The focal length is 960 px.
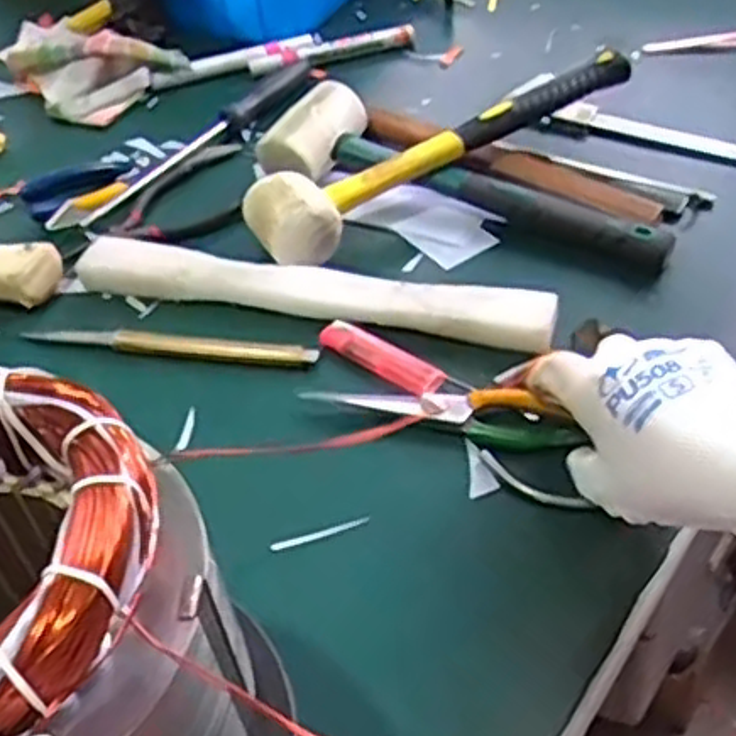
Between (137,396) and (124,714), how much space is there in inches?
11.37

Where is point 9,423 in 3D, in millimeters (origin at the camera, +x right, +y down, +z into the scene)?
(-113, 18, 308)

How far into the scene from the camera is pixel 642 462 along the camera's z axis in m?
0.39

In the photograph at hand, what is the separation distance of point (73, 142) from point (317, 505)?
17.08 inches

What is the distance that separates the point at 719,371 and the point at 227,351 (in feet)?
0.91

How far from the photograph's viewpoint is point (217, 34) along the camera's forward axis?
877 mm

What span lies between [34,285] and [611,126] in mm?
421

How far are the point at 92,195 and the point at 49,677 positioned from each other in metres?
0.49

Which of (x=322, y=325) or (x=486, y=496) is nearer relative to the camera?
(x=486, y=496)

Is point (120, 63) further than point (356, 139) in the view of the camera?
Yes

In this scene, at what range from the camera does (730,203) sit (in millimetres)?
637

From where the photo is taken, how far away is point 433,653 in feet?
1.41

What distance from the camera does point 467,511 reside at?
47.6cm

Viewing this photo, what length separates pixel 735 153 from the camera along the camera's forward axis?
67.3 cm

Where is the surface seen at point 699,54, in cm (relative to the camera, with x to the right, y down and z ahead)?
(27.5, -26.0, 78.9)

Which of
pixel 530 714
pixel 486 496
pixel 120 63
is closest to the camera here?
pixel 530 714

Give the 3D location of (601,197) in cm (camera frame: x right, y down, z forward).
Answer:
(15.3, -11.2, 62.5)

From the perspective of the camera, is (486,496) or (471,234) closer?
(486,496)

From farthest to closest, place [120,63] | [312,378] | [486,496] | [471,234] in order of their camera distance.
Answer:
[120,63] → [471,234] → [312,378] → [486,496]

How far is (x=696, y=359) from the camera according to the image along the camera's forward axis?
42.4cm

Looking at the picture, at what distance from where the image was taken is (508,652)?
0.43 metres

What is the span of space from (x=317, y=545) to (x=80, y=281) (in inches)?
10.60

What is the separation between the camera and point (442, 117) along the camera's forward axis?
76.7 centimetres
